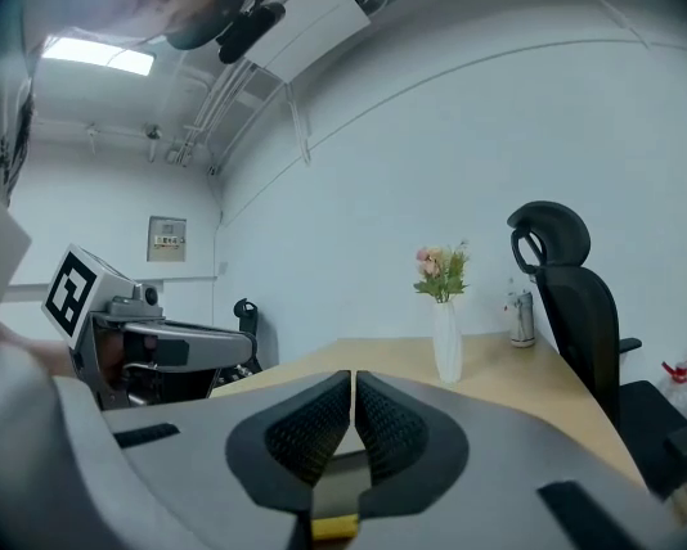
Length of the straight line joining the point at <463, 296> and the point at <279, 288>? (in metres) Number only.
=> 1.32
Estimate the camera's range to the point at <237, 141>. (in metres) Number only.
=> 1.98
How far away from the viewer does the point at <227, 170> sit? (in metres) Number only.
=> 2.29
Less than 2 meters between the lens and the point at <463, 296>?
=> Yep.
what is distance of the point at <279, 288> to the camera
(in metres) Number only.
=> 1.56
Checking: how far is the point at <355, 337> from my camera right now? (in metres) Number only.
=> 1.11
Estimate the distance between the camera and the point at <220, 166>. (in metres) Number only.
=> 2.32
